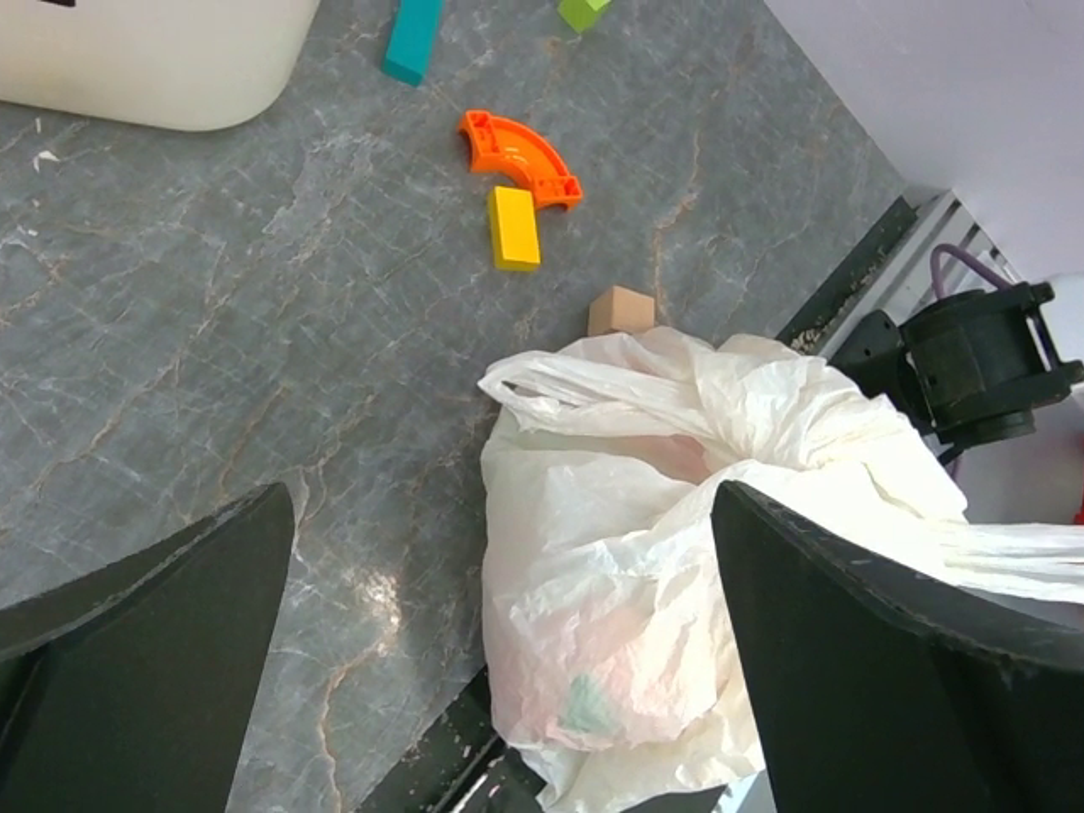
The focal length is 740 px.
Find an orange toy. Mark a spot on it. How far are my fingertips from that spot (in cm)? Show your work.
Where the fingertips would meet: at (501, 500), depth: about 14.9 cm
Orange toy: at (512, 153), depth: about 45.9 cm
Ahead = object depth - fingertip depth = 45.9 - 14.9 = 31.0 cm
Right of the fingertips: about 0.2 cm
Down from the fingertips: about -17.9 cm
Straight-line distance = sqrt(ahead^2 + right^2 + down^2) = sqrt(31.0^2 + 0.2^2 + (-17.9)^2) = 35.8 cm
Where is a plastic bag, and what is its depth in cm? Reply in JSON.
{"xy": [651, 415], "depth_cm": 33.4}
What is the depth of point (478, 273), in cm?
43.7
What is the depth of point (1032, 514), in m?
0.596
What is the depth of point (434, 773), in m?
0.347
